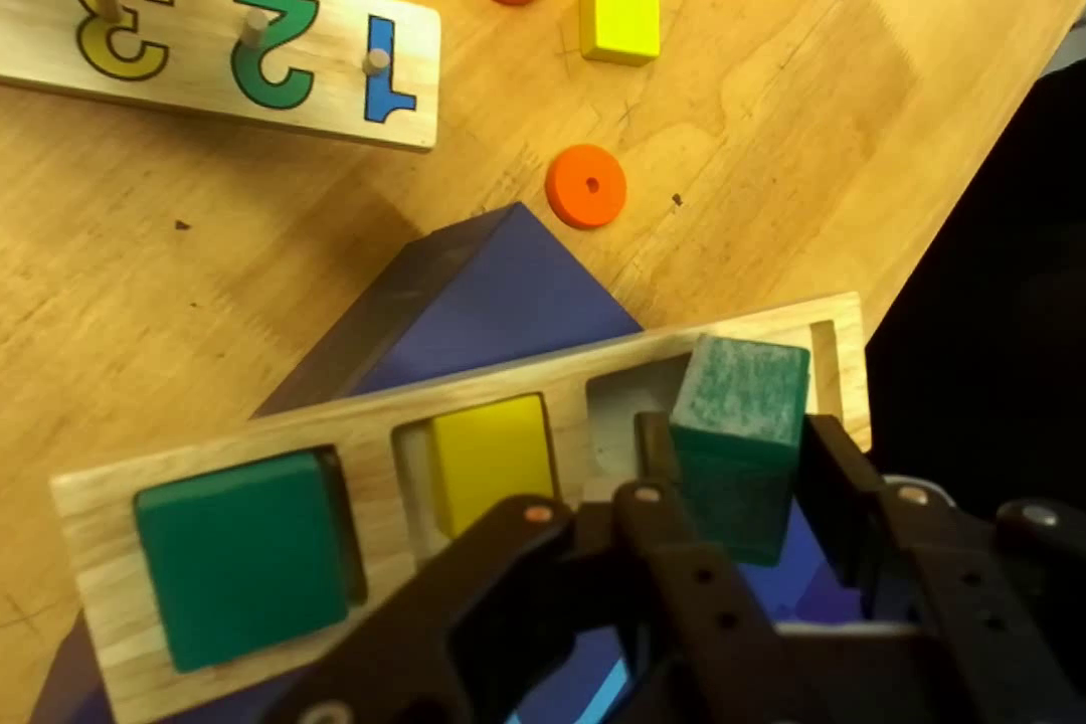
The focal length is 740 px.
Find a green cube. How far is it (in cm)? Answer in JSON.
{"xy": [738, 402], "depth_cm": 15.6}
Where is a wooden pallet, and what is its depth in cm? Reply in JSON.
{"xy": [373, 503], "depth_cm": 15.3}
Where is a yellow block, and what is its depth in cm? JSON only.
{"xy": [492, 458], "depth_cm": 16.4}
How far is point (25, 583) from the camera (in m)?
0.246
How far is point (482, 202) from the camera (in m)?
0.313
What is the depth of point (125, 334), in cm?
25.5
